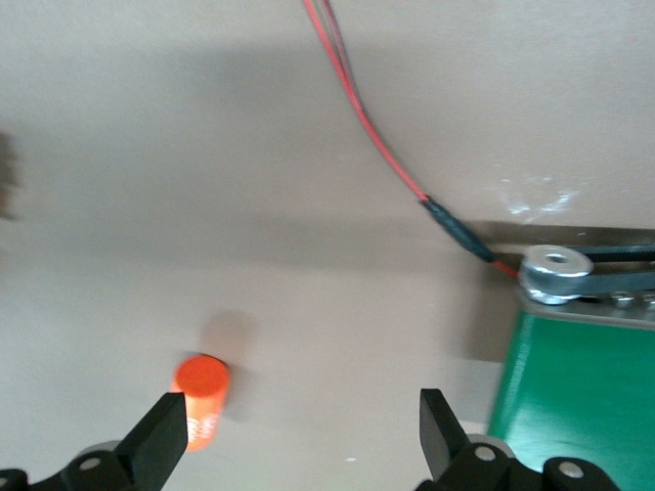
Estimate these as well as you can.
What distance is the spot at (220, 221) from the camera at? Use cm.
roughly 28.5cm
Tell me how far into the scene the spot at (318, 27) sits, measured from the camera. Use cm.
roughly 21.1cm
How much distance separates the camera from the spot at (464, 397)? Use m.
roughly 0.323m
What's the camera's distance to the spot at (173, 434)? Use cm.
roughly 13.7cm
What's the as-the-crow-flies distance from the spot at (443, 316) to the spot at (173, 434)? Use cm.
roughly 20.4cm
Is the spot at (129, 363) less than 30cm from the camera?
no
